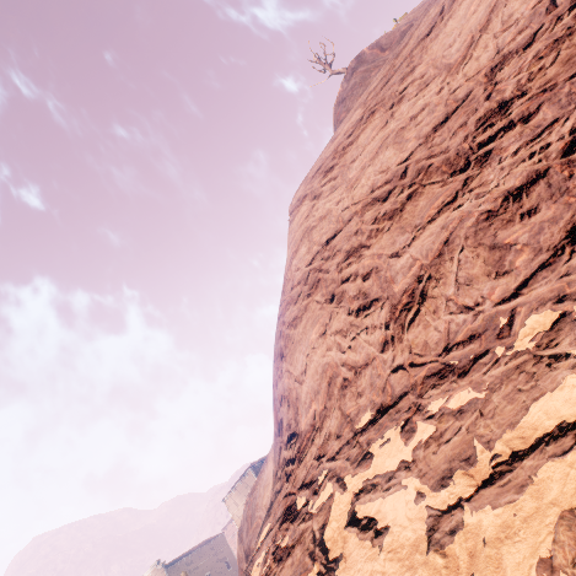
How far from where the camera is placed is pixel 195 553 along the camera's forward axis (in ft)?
213

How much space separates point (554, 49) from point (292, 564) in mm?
6874

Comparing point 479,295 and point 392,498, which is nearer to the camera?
point 392,498

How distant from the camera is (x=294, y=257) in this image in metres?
10.3

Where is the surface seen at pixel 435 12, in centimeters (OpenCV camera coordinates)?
(376, -696, 963)

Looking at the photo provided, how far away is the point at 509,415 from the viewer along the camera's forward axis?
2.49 metres

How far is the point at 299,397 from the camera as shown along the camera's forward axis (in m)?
7.16

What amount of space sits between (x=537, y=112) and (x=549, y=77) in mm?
575

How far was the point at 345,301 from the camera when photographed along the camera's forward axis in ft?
21.4

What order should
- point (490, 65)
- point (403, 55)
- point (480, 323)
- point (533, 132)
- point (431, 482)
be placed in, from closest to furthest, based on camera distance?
point (431, 482), point (480, 323), point (533, 132), point (490, 65), point (403, 55)

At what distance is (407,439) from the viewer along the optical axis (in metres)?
3.56

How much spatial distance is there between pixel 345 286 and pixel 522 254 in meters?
3.39

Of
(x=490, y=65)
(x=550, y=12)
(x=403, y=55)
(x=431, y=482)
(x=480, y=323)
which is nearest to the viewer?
(x=431, y=482)

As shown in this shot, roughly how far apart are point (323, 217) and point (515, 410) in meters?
7.48

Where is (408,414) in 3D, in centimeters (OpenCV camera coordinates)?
(122, 126, 387)

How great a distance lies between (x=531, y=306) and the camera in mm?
3147

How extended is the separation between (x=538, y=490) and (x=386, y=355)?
323cm

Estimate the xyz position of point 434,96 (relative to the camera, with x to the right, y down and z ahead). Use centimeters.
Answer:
(289, -375, 747)

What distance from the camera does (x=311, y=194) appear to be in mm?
11437

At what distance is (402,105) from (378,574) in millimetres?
8842

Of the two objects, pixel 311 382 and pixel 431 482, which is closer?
pixel 431 482

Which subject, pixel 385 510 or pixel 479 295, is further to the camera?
pixel 479 295

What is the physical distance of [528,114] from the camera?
461cm
